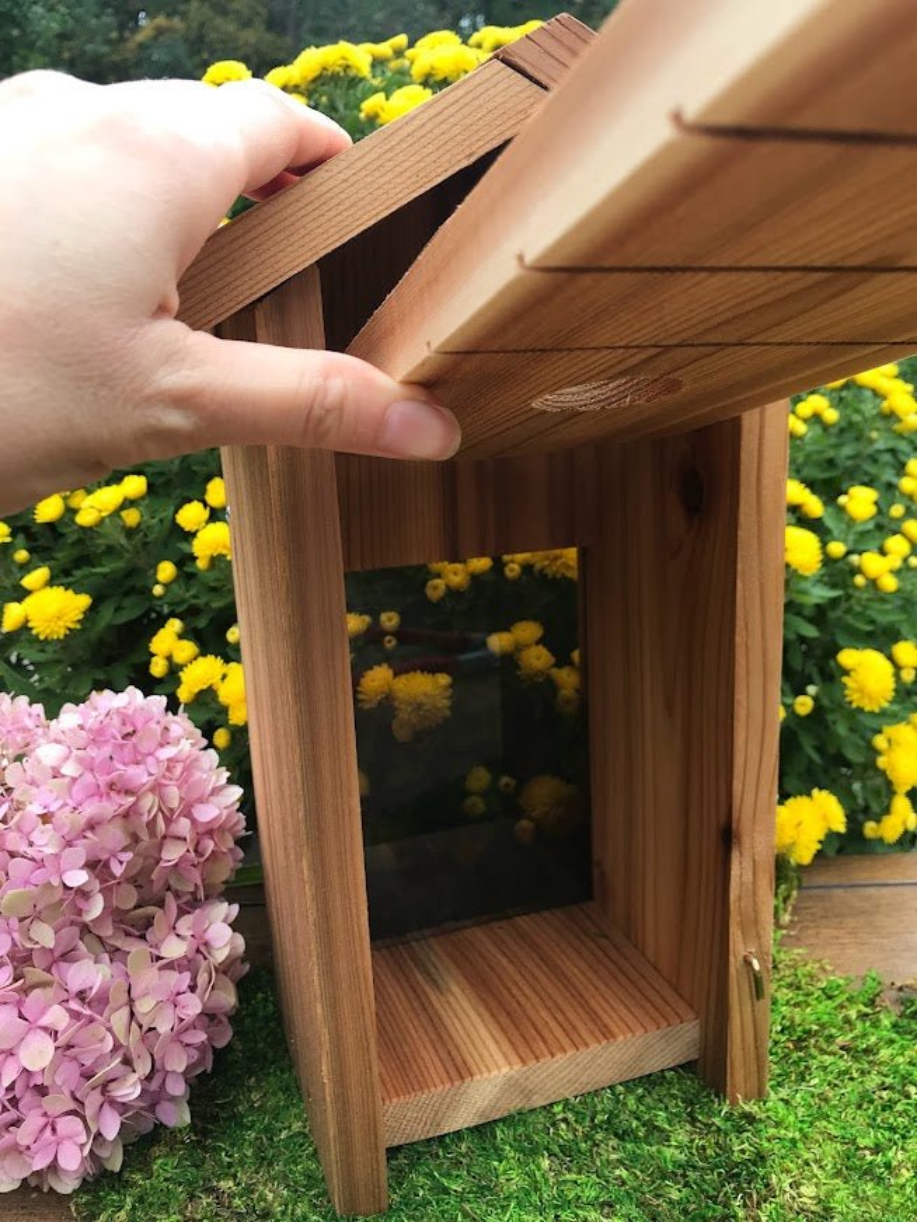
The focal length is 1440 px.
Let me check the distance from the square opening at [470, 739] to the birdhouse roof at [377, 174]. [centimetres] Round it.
23 centimetres

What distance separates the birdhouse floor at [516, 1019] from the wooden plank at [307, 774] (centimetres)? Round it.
14 centimetres

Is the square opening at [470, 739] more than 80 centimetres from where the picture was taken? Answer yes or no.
No

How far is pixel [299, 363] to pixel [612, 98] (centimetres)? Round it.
11 centimetres

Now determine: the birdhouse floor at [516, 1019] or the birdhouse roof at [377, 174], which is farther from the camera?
The birdhouse floor

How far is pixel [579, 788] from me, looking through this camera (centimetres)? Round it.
55 centimetres

